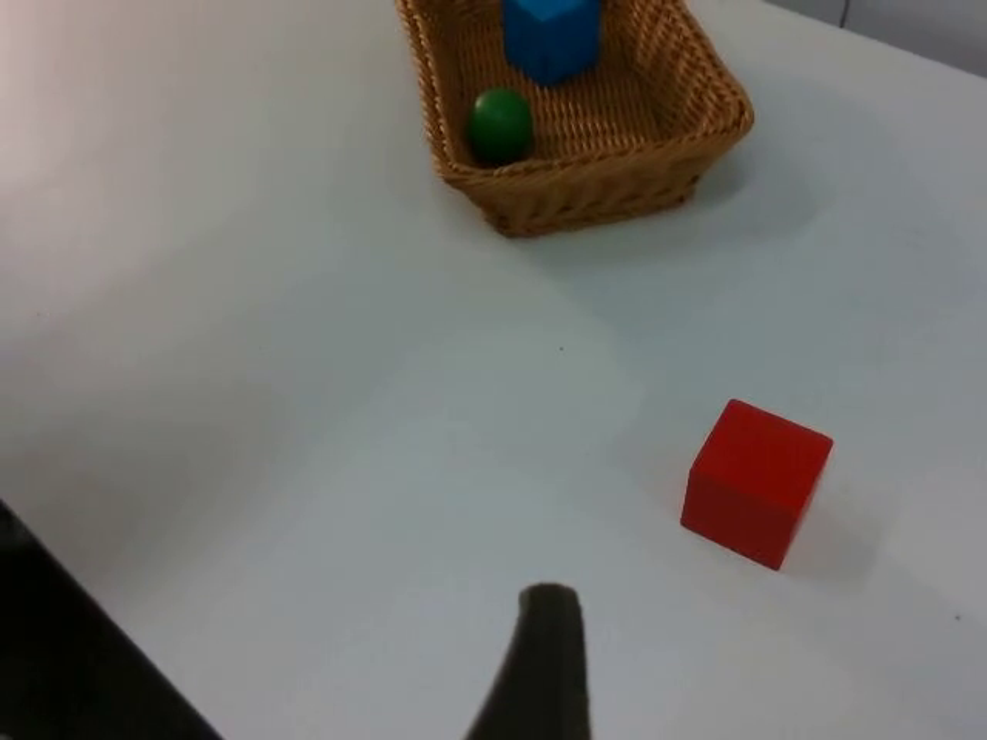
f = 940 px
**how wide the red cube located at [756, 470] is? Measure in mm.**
50 mm wide.

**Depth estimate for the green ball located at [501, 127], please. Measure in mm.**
It's 598 mm away.

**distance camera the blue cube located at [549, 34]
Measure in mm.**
It's roughly 642 mm from the lens.

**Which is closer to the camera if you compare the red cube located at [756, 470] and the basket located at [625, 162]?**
Closer: the red cube

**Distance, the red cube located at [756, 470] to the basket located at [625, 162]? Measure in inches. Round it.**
About 8 in apart.

